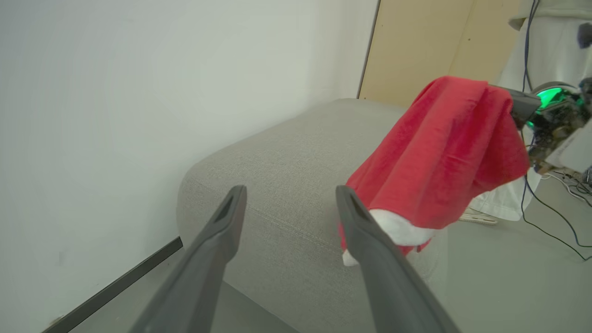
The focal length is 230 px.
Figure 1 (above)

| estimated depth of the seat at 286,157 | 507 mm |
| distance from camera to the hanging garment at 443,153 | 183 mm |
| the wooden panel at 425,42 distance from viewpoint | 1289 mm |
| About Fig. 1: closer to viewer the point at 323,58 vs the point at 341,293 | the point at 341,293 |
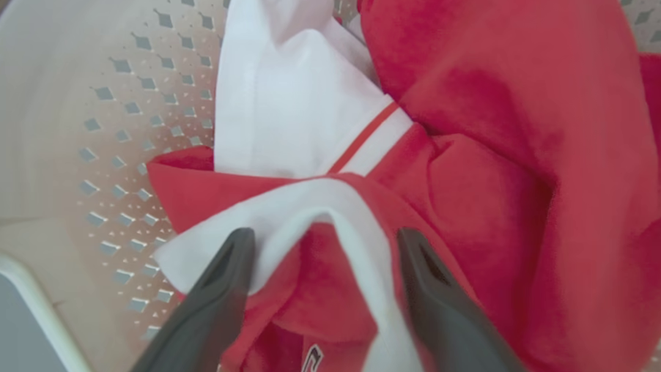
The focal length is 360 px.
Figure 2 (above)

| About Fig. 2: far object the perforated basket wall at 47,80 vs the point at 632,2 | the point at 632,2 |
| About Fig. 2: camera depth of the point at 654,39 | 159 mm |
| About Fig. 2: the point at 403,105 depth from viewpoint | 149 mm |
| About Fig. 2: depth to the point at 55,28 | 123 mm |
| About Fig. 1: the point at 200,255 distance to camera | 69 mm |
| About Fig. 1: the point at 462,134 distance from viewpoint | 183 mm |
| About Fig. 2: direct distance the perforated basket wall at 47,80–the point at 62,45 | 15 mm |
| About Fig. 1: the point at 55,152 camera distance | 363 mm |
